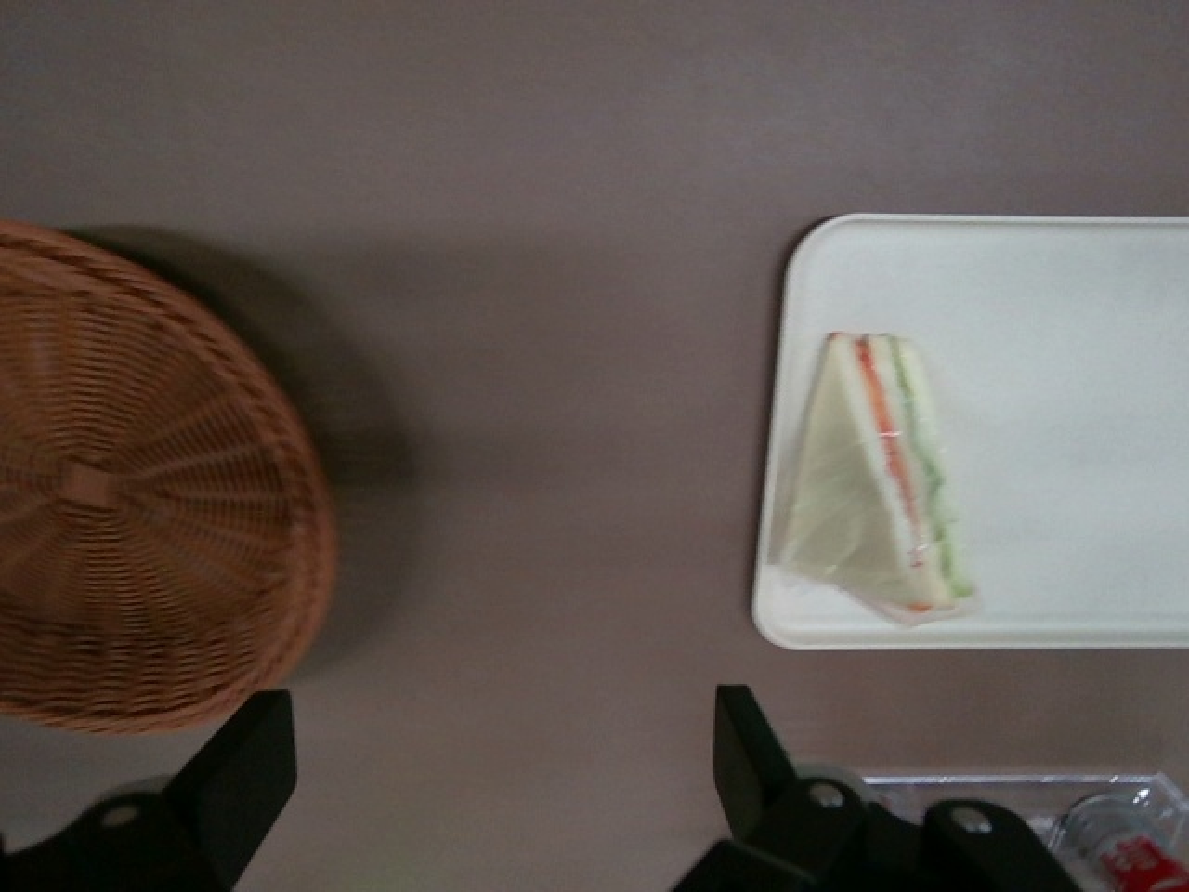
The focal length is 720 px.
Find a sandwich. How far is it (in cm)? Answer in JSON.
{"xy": [872, 482], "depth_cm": 41.9}
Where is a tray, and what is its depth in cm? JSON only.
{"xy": [1061, 335], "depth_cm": 39.5}
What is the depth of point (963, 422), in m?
0.41
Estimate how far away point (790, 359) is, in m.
0.40
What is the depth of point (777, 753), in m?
0.12
